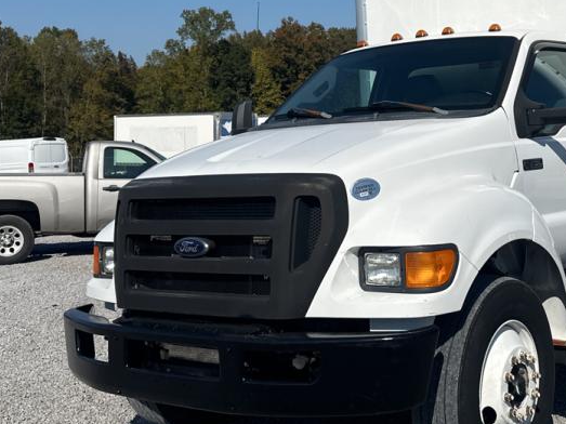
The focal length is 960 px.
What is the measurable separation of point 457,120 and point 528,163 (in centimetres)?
53

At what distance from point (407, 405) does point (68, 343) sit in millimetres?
1737

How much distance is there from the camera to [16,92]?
78.7 meters

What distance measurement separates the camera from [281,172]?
13.6 feet

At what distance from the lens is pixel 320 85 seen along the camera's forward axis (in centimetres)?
574

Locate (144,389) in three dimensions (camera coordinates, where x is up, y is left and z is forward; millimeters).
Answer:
(-752, 576, 4337)

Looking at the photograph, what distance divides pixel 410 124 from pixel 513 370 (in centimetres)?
125

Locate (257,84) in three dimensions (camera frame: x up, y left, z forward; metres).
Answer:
(9.37, 1.87, 71.17)

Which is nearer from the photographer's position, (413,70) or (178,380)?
(178,380)

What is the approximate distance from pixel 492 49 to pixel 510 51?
4.7 inches

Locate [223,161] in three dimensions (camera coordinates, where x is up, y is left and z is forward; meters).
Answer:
(0.24, 0.27, 4.54)

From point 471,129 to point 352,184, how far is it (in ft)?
2.92

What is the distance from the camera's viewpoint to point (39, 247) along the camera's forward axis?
58.6ft

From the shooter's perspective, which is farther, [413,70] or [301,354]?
[413,70]

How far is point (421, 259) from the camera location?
392cm

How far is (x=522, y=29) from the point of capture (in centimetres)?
543

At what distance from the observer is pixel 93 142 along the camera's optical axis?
15806 millimetres

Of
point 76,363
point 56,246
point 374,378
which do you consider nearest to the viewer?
point 374,378

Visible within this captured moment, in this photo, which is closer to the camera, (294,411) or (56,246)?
(294,411)

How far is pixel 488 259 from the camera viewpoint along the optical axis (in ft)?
13.8

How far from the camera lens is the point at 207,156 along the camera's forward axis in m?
4.78

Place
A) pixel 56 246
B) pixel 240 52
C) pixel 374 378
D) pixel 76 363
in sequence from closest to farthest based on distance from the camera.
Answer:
pixel 374 378, pixel 76 363, pixel 56 246, pixel 240 52

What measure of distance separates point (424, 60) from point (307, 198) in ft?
6.13
